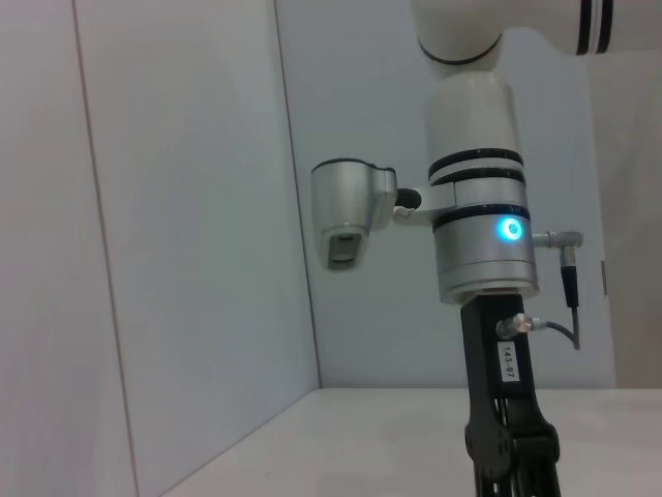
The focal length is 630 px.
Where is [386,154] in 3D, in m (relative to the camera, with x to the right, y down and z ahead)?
(0.082, -0.128, 0.832)

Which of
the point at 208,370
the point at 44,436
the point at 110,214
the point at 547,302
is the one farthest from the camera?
the point at 547,302

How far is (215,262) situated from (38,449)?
278mm

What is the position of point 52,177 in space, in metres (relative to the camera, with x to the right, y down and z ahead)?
(-0.219, -0.059, 0.512)

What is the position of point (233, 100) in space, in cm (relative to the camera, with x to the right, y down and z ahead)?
(-10.9, -18.1, 75.9)

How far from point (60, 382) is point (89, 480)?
0.086m

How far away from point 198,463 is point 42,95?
0.376 metres

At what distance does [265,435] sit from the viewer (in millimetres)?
731

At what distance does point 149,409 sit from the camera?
580mm

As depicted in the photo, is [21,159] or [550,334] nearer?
[21,159]

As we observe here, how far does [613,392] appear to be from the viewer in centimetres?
75.3

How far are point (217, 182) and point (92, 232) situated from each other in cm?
19.7

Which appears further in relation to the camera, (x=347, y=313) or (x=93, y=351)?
(x=347, y=313)

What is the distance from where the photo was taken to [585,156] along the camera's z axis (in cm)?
74.7

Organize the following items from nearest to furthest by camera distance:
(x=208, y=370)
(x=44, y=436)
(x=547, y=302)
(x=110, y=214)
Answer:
(x=44, y=436), (x=110, y=214), (x=208, y=370), (x=547, y=302)

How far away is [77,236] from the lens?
0.528 m

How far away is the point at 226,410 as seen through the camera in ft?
2.255

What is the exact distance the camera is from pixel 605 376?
30.55 inches

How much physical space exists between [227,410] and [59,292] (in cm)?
25.4

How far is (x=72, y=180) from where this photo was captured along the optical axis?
530 millimetres

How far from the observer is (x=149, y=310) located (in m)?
0.594

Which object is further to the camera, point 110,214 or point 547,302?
point 547,302

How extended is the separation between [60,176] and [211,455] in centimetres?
32.3
